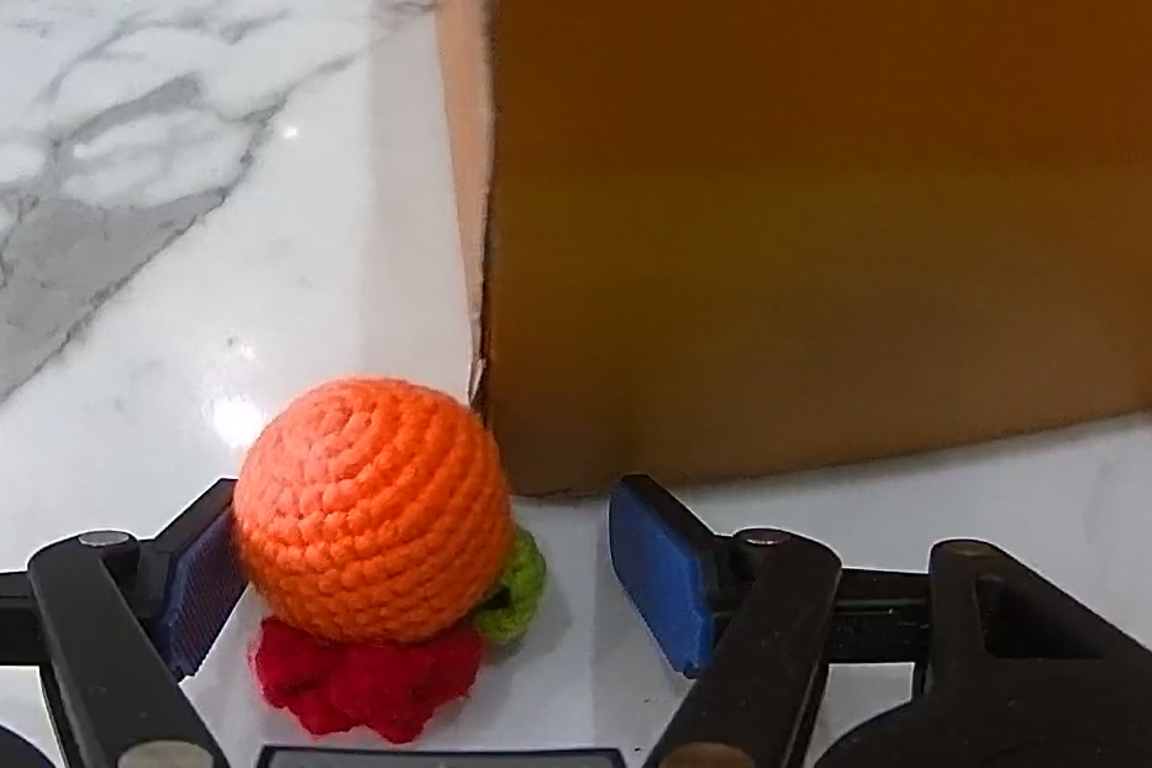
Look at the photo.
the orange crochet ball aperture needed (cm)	4
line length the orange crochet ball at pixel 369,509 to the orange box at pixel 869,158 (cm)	8
